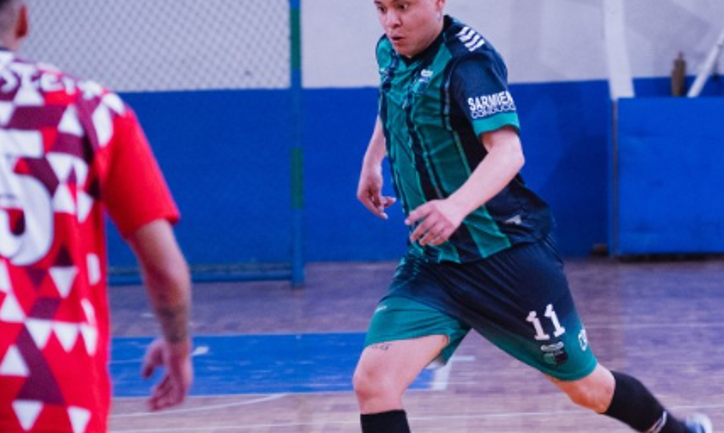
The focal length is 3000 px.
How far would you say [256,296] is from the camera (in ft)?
85.7

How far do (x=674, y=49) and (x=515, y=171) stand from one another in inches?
841

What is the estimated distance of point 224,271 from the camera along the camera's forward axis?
2875 centimetres

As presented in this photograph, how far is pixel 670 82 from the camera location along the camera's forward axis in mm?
30429

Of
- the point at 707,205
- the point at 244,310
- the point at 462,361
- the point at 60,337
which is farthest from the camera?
the point at 707,205

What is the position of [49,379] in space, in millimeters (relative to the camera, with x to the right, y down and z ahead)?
(-583, 305, 5580)

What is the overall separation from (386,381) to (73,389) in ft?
13.3

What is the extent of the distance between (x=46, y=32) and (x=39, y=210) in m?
24.7

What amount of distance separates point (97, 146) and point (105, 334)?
0.40 meters

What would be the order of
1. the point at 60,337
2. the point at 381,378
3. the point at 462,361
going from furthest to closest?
the point at 462,361 → the point at 381,378 → the point at 60,337

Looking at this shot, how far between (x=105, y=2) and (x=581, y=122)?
4963 mm

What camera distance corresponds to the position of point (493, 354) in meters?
19.7

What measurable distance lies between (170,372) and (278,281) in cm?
2203

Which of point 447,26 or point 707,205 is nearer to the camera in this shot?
point 447,26

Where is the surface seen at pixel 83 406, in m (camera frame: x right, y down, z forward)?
(-0.53, 0.36, 5.65)

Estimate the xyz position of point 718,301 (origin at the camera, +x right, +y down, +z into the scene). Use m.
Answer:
(2.79, 0.67, 23.58)

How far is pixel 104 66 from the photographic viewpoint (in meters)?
30.3

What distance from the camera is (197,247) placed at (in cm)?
3031

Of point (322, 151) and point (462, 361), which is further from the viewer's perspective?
point (322, 151)

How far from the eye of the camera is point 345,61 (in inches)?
1202

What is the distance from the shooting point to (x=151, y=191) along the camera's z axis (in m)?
5.84

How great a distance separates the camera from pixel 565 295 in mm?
10079

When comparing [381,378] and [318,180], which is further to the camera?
[318,180]
